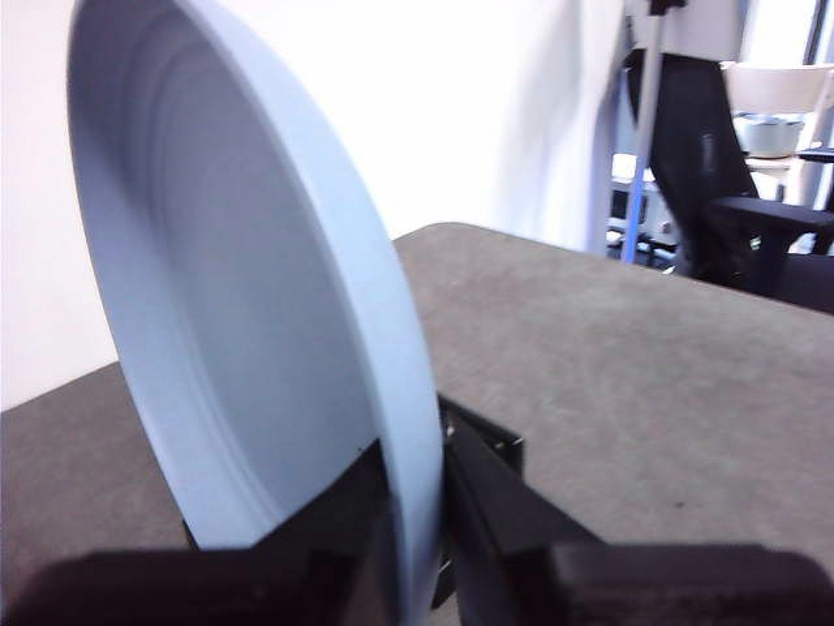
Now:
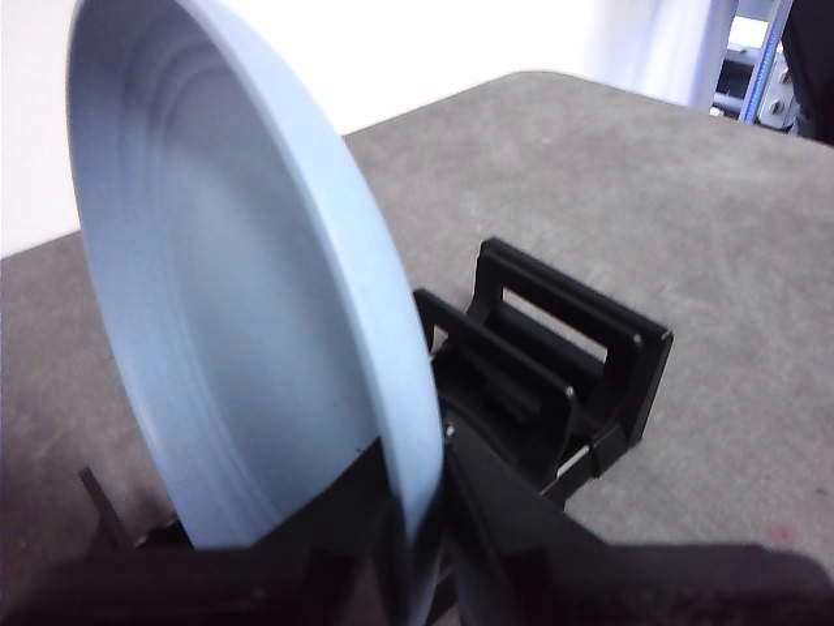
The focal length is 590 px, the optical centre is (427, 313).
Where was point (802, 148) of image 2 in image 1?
[656, 277]
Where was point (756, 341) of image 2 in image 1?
[610, 438]
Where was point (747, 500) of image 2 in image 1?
hidden
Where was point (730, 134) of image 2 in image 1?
[599, 270]
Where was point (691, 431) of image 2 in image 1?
hidden
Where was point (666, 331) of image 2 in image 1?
[519, 439]
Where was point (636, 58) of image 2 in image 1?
[533, 202]
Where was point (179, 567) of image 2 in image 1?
on the gripper
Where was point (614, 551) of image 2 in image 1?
on the gripper
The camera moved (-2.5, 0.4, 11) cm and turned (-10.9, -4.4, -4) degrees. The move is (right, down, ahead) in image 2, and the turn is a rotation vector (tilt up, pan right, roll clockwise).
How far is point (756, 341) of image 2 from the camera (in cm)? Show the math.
In image 1: (610, 438)
Lens distortion: small
Corrected for the turn = (610, 438) rotated by (10.9, 4.4, 4) degrees = (651, 340)
Parallax in x = 651 - 756 = -105 px
Pixels from centre = 651 - 427 = 224 px
Depth = (focal length · move right - pixels from centre · move ahead) / parallax = (590 · (-2.5) - 224 · 11) / (-105) = (-1475 - 2464) / (-105) = -3939 / (-105) = 37.5 cm
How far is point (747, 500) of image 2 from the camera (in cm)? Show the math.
In image 1: hidden, so can't triangulate
Depth ≈ 29.0 cm
